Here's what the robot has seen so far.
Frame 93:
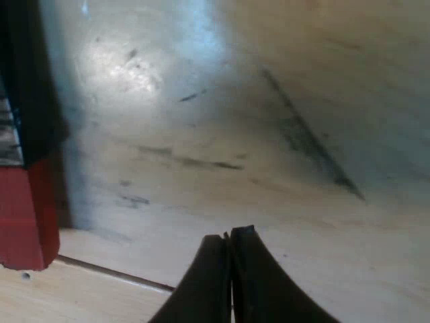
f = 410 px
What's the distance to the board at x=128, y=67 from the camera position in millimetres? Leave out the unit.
159
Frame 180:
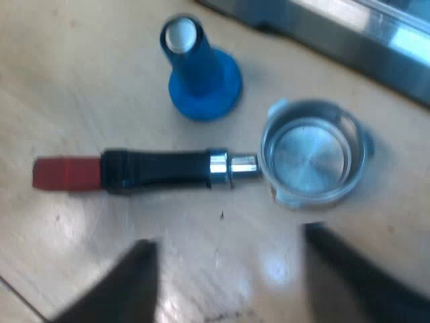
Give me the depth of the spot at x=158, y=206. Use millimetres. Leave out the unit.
276
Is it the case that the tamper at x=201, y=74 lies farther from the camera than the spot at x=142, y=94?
no
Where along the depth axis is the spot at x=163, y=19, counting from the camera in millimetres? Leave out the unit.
306
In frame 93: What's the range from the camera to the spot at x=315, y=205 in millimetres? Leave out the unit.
175
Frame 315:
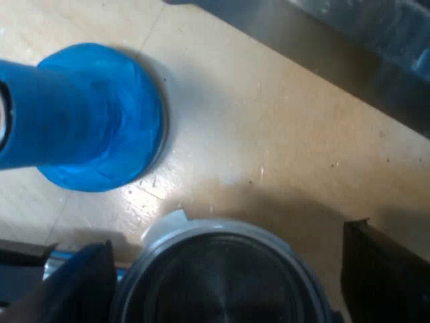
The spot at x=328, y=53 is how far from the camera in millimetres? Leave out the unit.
104
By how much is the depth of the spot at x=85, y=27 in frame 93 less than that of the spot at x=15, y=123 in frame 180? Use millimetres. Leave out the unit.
155
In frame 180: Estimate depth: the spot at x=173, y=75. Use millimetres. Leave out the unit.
279
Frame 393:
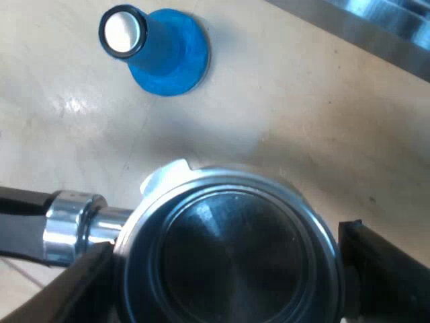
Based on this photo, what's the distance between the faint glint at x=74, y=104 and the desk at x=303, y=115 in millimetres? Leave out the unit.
148
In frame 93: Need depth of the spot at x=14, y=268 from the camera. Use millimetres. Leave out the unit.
171
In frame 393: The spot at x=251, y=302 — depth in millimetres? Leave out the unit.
119
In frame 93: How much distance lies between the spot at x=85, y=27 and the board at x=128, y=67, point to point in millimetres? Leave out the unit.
21
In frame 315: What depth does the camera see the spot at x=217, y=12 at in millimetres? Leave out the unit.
118
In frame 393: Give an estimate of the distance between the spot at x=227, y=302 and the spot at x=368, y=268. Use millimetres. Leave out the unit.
44
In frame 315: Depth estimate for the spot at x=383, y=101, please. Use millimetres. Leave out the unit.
114
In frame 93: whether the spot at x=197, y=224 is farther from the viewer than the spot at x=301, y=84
yes
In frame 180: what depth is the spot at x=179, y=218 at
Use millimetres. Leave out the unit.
272
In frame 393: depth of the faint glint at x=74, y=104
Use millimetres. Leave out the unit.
273
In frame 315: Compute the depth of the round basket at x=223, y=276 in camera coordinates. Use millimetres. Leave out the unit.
127
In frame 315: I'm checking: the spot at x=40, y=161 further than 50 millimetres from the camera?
yes
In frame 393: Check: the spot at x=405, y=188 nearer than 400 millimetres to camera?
yes
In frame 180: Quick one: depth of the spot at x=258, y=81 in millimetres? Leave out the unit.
282
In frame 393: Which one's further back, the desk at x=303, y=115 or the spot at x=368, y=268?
desk at x=303, y=115
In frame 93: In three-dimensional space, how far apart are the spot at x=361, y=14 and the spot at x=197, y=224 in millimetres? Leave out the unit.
107
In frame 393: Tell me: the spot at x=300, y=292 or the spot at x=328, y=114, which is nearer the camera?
spot at x=300, y=292
